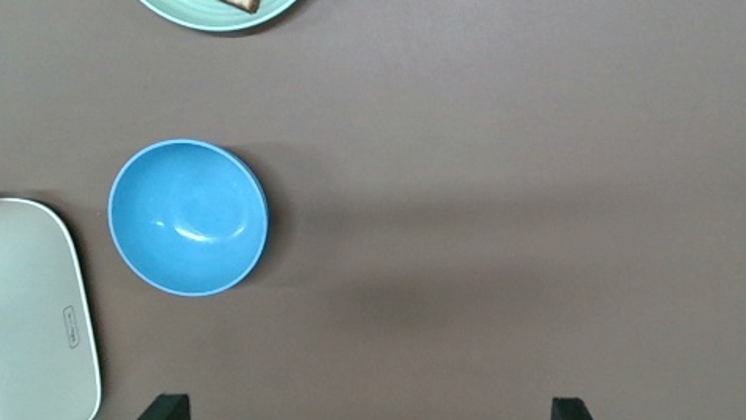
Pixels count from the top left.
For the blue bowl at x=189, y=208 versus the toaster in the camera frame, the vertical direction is up.
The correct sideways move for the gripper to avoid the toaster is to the right.
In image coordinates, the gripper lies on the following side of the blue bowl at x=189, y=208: right.
